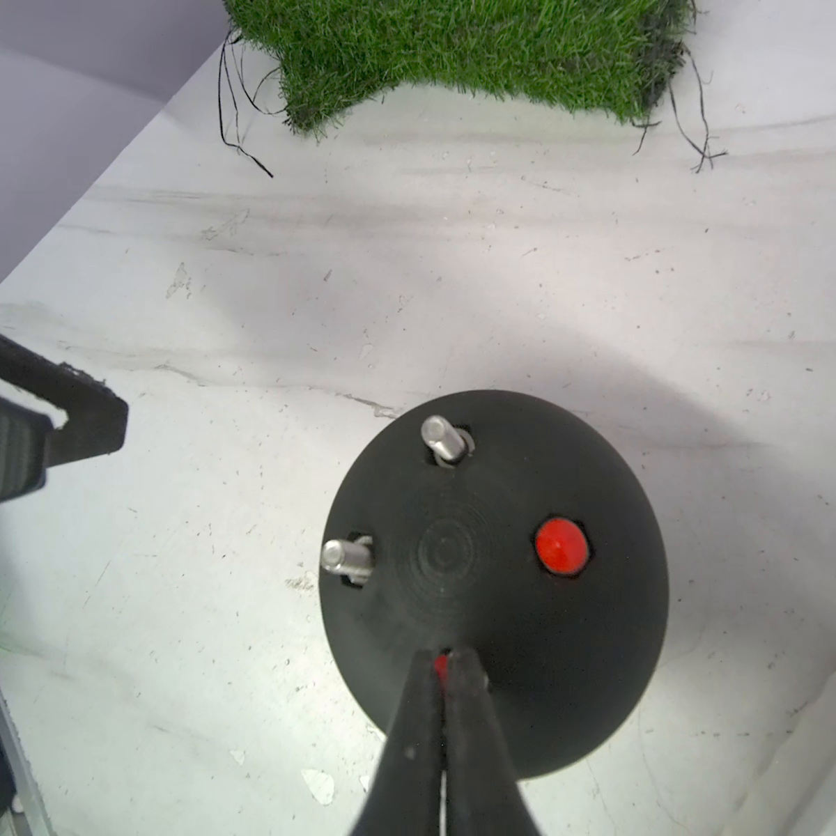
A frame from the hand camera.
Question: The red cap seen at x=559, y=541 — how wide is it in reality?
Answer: ~1.1 cm

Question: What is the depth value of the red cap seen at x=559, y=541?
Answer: ~10.5 cm

